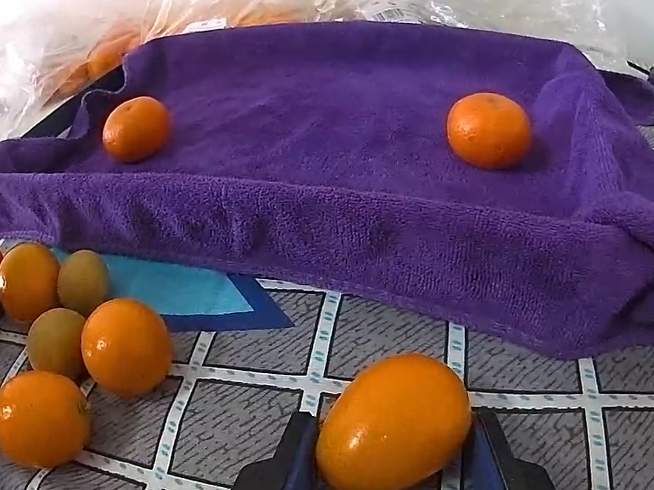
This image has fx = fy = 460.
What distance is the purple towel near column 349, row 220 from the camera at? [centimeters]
roughly 13.9 cm

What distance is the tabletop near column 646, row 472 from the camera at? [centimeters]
roughly 11.1 cm

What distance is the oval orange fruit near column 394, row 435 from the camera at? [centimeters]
roughly 10.0 cm

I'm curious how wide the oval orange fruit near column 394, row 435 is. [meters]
roughly 0.042 m

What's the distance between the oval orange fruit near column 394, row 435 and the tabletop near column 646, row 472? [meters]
roughly 0.075 m

